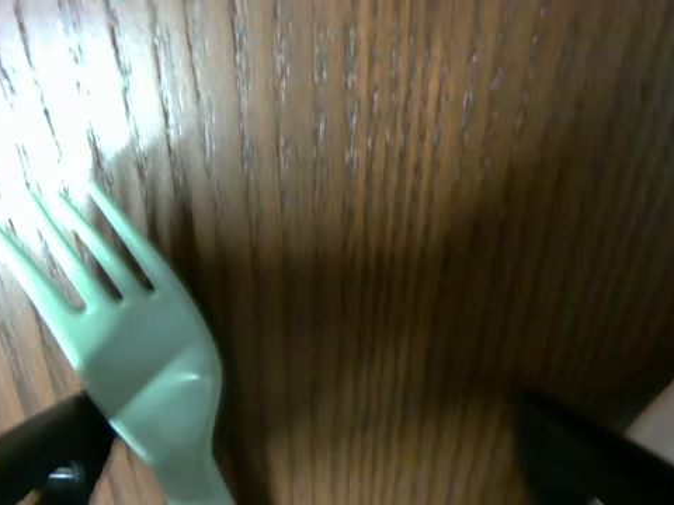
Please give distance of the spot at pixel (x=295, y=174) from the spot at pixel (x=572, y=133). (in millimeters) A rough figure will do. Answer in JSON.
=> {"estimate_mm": 42}
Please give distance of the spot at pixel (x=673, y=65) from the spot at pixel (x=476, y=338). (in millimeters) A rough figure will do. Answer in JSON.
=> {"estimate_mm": 52}
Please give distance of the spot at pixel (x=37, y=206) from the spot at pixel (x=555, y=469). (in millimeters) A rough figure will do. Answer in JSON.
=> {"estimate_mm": 100}
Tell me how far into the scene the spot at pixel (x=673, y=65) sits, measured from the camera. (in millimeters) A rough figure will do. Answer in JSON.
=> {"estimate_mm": 67}
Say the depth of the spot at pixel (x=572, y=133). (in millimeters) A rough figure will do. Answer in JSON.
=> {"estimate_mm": 71}
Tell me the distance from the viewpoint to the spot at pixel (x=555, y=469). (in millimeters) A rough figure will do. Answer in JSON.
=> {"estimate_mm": 83}
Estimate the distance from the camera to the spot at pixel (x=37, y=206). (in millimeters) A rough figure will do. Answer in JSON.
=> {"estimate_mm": 71}
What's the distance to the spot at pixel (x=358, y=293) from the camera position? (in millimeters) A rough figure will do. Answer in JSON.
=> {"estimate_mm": 81}
